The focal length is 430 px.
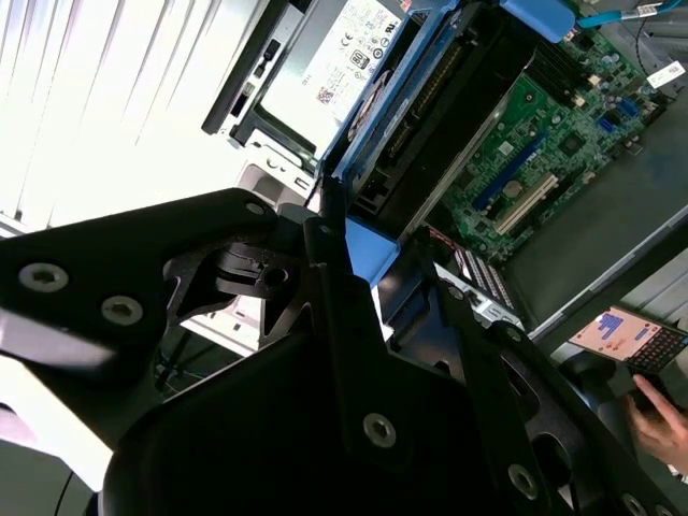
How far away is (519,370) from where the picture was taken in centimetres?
11.3

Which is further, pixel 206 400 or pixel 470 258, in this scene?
pixel 470 258

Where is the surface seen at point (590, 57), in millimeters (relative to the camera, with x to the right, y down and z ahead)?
(244, -195, 413)

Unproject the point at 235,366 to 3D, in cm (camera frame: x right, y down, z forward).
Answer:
(-1.8, 1.9, 7.3)

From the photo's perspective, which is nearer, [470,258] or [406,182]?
[406,182]

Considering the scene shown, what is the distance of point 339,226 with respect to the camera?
12.1cm

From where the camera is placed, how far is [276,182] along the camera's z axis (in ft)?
1.662

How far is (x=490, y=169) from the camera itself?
47.4 cm

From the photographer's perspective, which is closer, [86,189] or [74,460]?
[74,460]

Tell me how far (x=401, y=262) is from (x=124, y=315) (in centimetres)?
9.8

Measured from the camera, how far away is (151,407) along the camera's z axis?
0.219 ft

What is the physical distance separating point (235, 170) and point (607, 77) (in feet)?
1.346

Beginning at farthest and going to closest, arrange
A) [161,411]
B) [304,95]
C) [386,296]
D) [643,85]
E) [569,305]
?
[643,85] → [569,305] → [304,95] → [386,296] → [161,411]

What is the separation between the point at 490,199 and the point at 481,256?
76mm

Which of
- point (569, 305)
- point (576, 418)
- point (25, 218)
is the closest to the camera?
point (576, 418)

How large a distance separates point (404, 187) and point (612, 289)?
0.303m

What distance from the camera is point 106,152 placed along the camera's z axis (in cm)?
50.3

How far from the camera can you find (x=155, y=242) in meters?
0.083

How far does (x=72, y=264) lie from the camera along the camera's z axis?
0.070 m

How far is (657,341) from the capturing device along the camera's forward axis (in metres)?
0.591

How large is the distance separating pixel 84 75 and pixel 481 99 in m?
0.485

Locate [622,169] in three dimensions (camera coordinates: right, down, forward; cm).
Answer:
(29.4, -9.1, 44.0)

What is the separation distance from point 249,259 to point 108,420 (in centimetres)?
5.1
